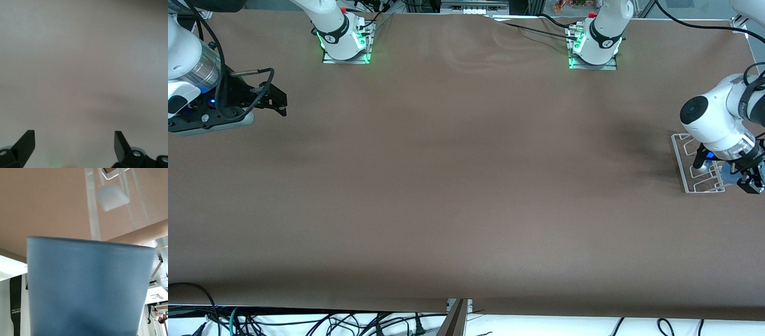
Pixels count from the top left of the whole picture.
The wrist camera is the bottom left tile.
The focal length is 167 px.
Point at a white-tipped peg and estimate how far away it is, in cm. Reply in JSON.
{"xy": [112, 196], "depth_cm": 11.9}
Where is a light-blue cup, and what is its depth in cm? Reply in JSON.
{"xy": [86, 301], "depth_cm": 8.0}
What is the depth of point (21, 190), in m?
0.30
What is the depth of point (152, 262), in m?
0.09
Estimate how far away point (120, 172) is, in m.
0.28
